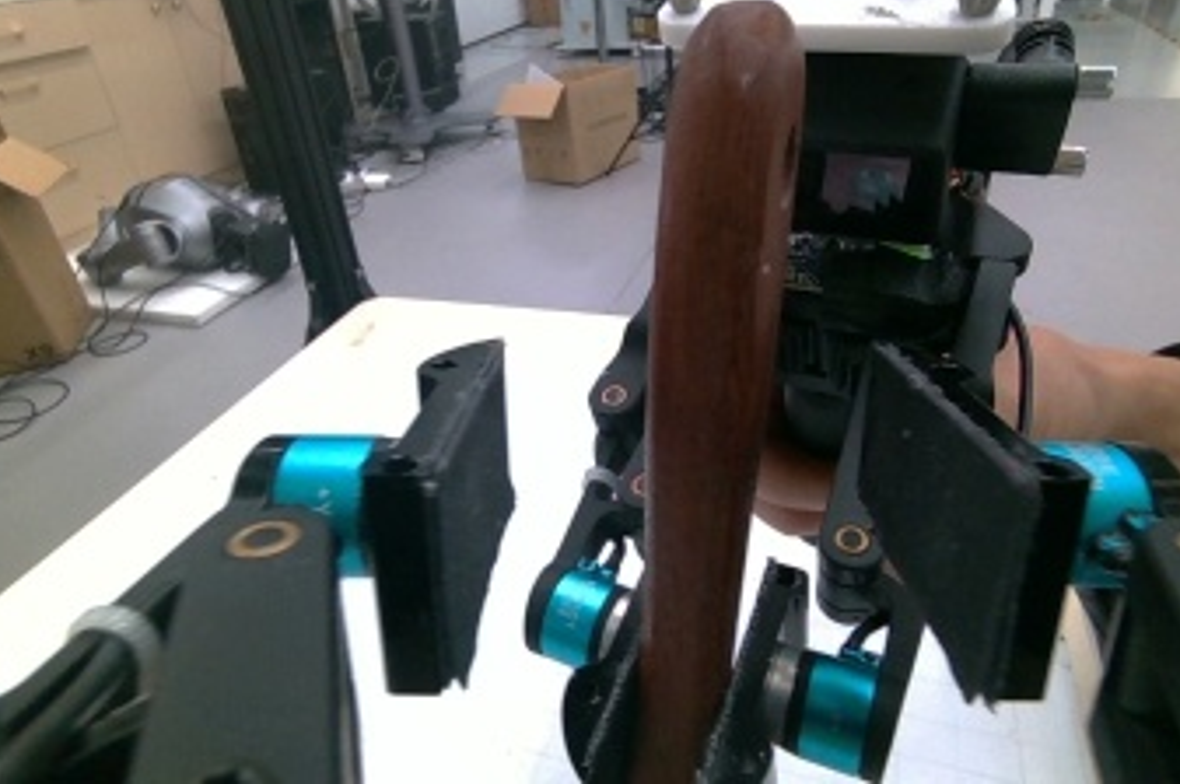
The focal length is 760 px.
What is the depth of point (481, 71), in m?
5.036
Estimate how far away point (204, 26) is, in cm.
294.5
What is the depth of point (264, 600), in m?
0.059
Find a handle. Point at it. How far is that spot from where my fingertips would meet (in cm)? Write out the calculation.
Where the fingertips would meet: at (678, 412), depth: about 11.4 cm
Handle: at (719, 327), depth: about 7.3 cm
Forward = object depth - fingertip depth = 7.3 - 11.4 = -4.1 cm
Right of the fingertips: about 0.1 cm
Down from the fingertips: about -1.1 cm
Distance = sqrt(forward^2 + right^2 + down^2) = sqrt((-4.1)^2 + 0.1^2 + (-1.1)^2) = 4.2 cm
